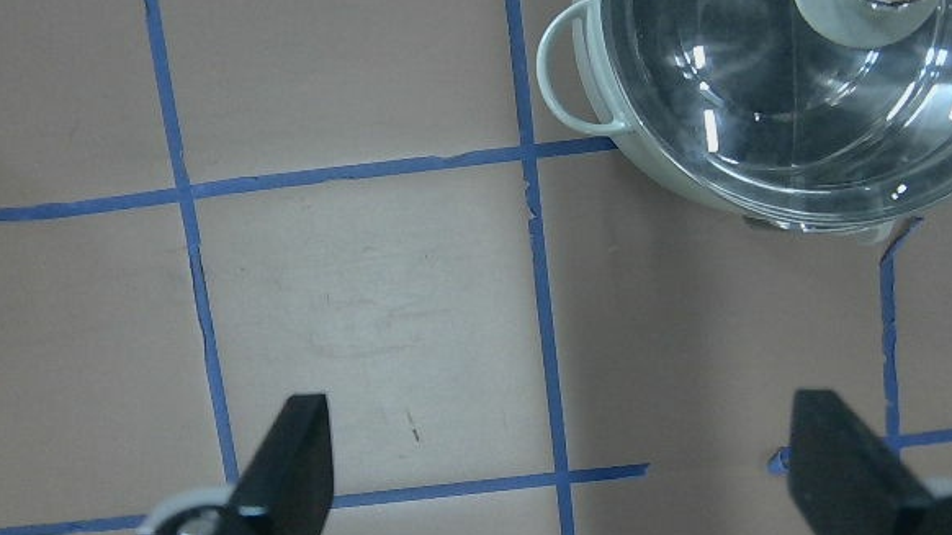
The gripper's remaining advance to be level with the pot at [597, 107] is 11.8 inches.
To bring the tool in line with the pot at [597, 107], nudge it right.
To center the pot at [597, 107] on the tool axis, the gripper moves 1.4 inches to the right and 1.9 inches up.
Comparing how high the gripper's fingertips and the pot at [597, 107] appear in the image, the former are lower.
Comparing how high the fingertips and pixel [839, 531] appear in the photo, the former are higher.
